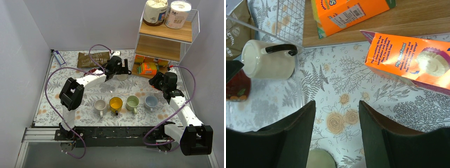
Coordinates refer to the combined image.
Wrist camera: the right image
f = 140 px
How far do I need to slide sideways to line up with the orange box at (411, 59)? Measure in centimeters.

Maybe 7.3 centimeters right.

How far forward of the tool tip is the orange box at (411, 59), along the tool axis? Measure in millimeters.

Still 24 millimeters.

